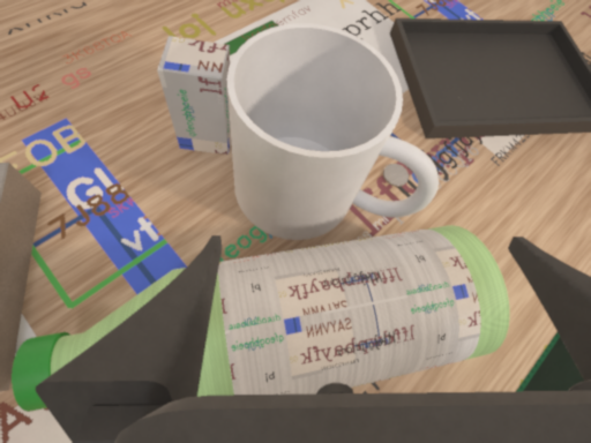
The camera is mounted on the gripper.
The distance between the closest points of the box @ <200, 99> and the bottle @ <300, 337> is 3.6 in.
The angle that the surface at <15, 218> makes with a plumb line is 0 deg.
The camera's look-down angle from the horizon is 64 deg.
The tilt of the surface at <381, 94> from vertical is 0 deg.
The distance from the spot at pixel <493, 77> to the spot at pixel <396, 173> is 5.7 in.
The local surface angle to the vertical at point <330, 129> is 0 deg.
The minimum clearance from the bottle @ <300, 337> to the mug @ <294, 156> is 0.4 in.
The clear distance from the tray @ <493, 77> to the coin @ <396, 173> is 1.4 in.
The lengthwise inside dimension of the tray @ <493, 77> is 6.3 in.
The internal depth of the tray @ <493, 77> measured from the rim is 0.4 in.
